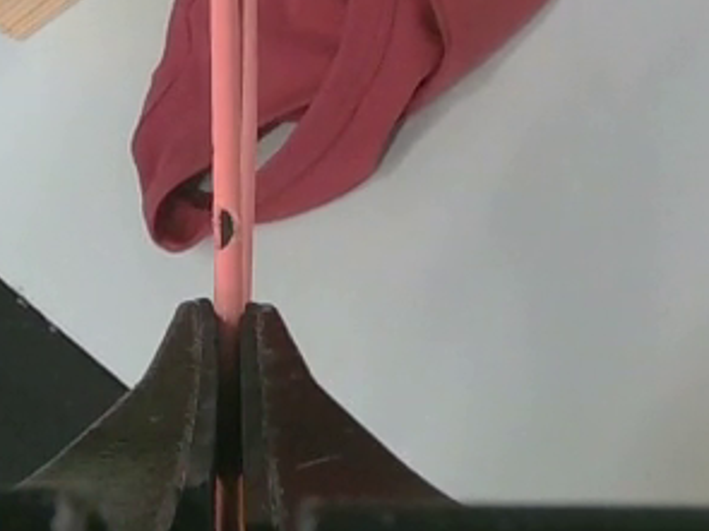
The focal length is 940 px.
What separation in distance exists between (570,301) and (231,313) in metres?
0.304

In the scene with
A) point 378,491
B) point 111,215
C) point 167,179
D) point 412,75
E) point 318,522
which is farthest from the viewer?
point 111,215

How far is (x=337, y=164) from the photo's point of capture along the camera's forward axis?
42.6 cm

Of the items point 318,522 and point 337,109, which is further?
point 337,109

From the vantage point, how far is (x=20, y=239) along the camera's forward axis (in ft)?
1.743

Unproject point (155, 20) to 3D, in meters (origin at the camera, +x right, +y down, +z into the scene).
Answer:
(-0.114, -0.140, 0.522)

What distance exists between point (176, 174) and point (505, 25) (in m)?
0.171

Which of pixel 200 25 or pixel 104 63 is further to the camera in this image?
pixel 104 63

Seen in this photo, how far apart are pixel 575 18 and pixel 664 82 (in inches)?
1.99

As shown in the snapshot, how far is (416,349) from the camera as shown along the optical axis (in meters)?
0.435

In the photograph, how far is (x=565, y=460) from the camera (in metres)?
0.405

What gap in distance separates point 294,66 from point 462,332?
5.89 inches

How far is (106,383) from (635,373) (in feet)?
0.855

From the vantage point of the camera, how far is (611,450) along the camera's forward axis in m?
0.399

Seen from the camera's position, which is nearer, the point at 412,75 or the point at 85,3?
the point at 412,75

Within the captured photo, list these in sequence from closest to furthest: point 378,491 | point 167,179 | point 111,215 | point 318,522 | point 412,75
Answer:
point 318,522 < point 378,491 < point 412,75 < point 167,179 < point 111,215

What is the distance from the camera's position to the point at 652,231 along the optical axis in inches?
16.01

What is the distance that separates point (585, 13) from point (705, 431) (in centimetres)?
18.7

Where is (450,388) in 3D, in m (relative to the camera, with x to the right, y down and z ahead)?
(0.041, 0.053, 0.427)

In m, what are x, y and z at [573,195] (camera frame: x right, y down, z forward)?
(0.094, -0.031, 0.421)

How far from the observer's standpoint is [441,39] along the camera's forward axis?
1.313 ft

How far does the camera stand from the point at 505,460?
0.413m

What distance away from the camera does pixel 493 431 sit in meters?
0.417
